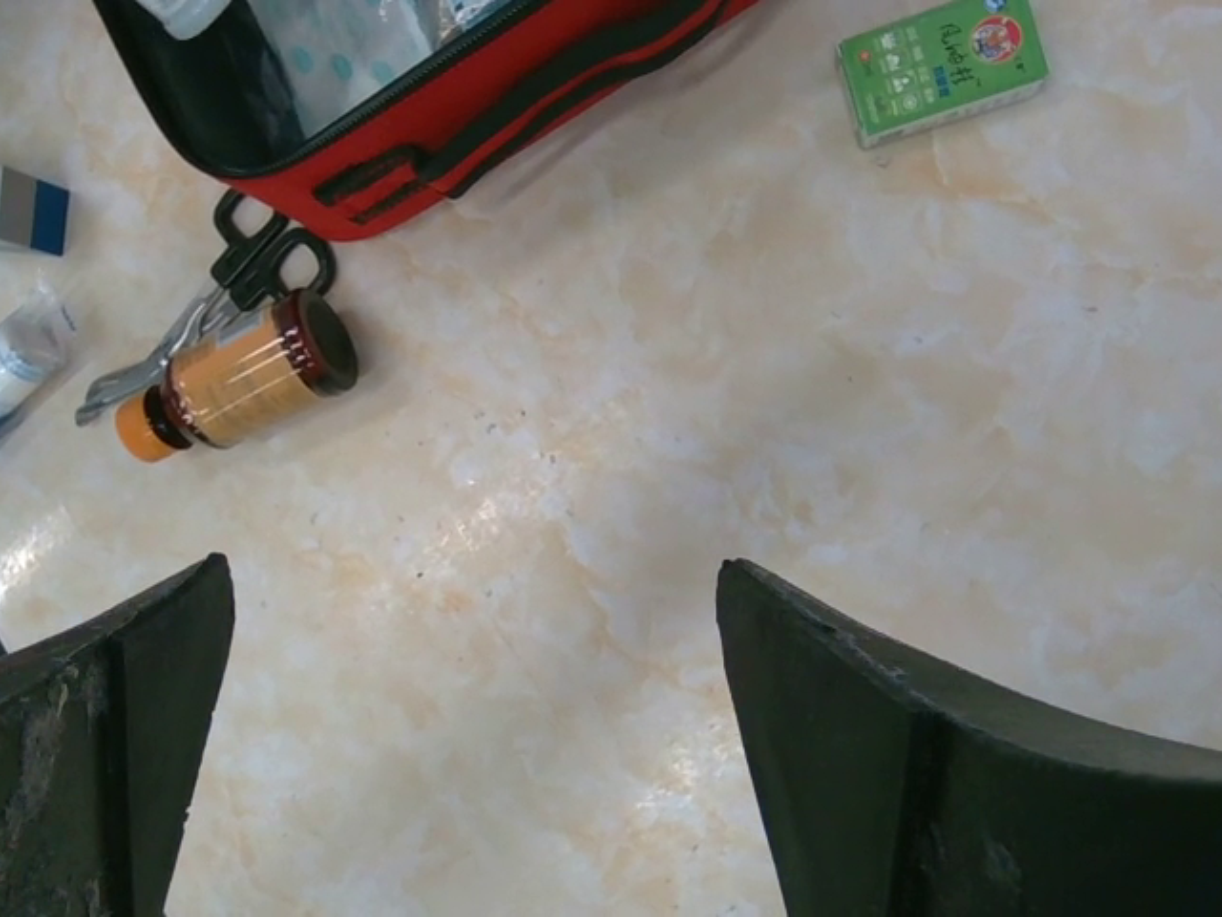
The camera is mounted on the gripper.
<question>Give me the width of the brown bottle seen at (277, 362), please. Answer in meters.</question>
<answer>roughly 0.042 meters</answer>
